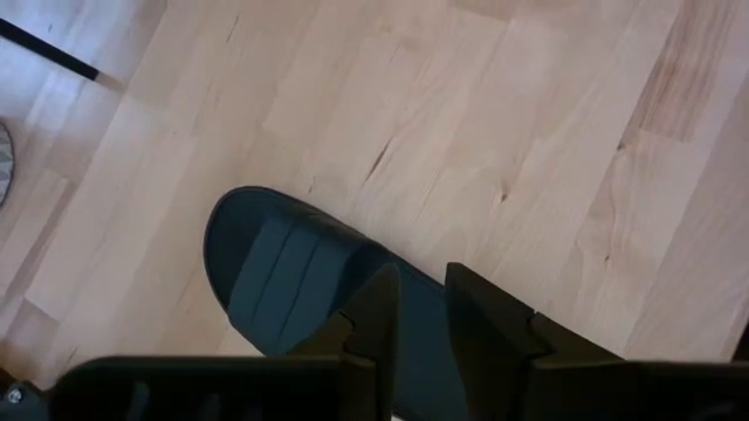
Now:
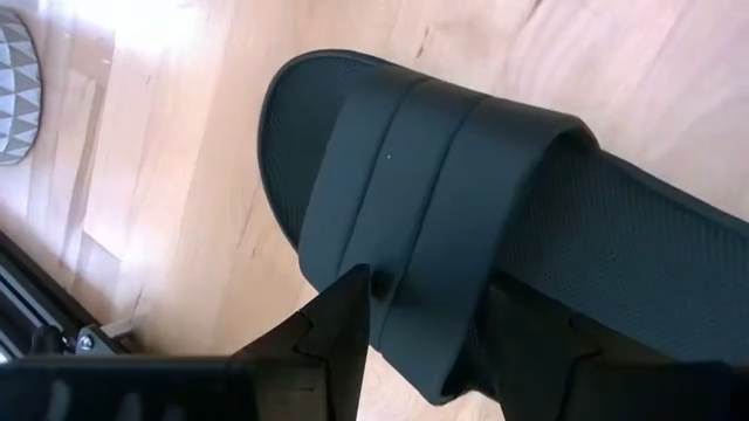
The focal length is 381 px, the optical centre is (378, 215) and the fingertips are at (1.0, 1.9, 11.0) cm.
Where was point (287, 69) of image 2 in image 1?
[229, 192]
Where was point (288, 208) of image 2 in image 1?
[218, 283]
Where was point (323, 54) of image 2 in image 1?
[252, 189]
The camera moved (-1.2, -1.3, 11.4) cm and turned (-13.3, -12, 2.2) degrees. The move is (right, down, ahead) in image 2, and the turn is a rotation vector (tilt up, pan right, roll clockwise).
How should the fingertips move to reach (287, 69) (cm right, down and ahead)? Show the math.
Same point in image 1: (229, 192)
Lens distortion: small, but the point shifts too little to triangulate reliably
Depth by eye ≈ 15.8 cm
Right of the camera = (x − centre x) × depth / focal length = (287 − 378) × 15.8 / 381 = -3.8 cm
Down from the camera = (y − centre y) × depth / focal length = (69 − 215) × 15.8 / 381 = -6.1 cm
From the fingertips = (right, down, depth) − fingertips = (-3.8, -6.1, 15.8) − (1.0, 1.9, 11.0) = (-4.8, -8.0, 4.8) cm
If I closed now, would that point be between the fingertips? no
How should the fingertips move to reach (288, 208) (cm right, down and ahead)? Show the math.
Same point in image 1: (218, 283)
Lens distortion: small, but the point shifts too little to triangulate reliably
Depth by eye ≈ 16.5 cm
Right of the camera = (x − centre x) × depth / focal length = (288 − 378) × 16.5 / 381 = -3.9 cm
Down from the camera = (y − centre y) × depth / focal length = (208 − 215) × 16.5 / 381 = -0.3 cm
From the fingertips = (right, down, depth) − fingertips = (-3.9, -0.3, 16.5) − (1.0, 1.9, 11.0) = (-4.9, -2.2, 5.5) cm
If I closed now, would that point be between the fingertips? no
